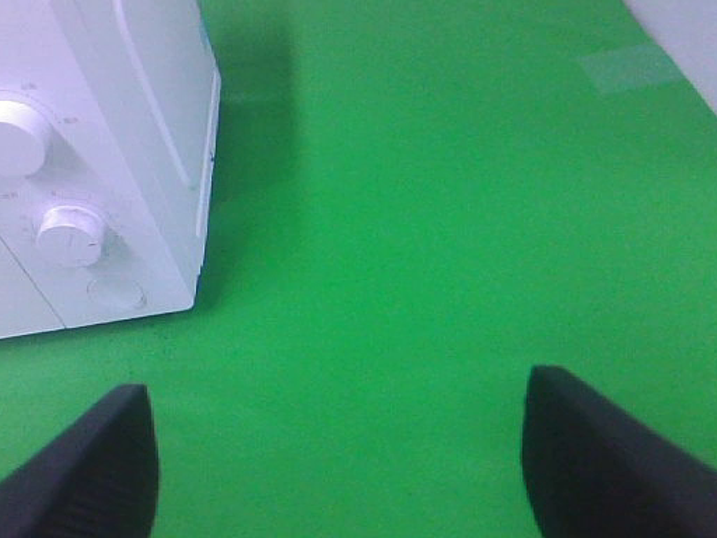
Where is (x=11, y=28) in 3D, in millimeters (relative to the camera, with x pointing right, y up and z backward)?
(-155, 108, -305)

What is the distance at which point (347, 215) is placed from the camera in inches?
20.40

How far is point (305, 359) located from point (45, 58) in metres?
0.228

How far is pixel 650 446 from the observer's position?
3.85 inches

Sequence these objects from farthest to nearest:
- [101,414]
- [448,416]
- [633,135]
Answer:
[633,135] → [448,416] → [101,414]

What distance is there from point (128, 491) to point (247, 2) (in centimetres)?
69.3

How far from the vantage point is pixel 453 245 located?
1.617 ft

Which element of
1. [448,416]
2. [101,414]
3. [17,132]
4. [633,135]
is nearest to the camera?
[101,414]

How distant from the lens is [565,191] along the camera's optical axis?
519 mm

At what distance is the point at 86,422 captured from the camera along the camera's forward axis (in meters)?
0.100

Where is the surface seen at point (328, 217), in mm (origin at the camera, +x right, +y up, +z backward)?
(-22, 38, -517)

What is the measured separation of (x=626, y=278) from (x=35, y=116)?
0.366 m

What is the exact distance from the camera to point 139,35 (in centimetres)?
40.6

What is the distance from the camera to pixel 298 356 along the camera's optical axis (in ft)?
1.453

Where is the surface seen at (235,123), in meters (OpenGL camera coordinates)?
(-0.106, 0.126, -0.597)

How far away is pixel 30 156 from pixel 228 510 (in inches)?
8.42

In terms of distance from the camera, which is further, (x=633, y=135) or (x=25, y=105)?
(x=633, y=135)

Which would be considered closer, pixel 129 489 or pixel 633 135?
pixel 129 489

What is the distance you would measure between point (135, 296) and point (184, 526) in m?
0.148

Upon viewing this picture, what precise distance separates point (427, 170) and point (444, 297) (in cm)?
12.3

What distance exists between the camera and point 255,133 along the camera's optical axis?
58.7 centimetres

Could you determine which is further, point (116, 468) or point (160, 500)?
point (160, 500)

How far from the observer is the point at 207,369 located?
442 millimetres
